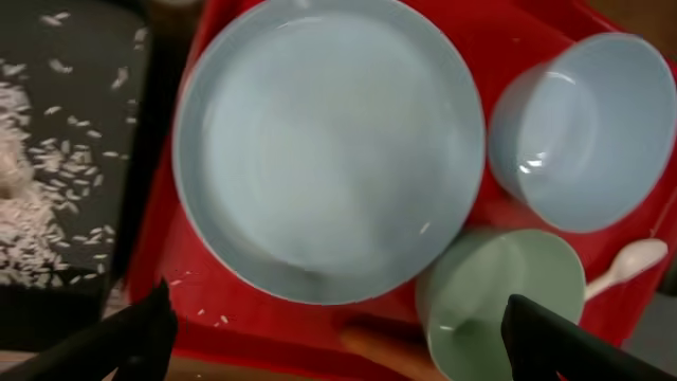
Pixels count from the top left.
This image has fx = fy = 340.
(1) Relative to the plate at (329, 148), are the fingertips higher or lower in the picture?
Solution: lower
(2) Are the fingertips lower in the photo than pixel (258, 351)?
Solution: no
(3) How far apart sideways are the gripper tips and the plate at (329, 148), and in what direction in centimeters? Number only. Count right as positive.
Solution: -0.6
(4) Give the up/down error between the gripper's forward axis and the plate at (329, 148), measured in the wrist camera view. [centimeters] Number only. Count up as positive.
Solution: +0.1
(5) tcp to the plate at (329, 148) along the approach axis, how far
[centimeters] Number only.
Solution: 13.7
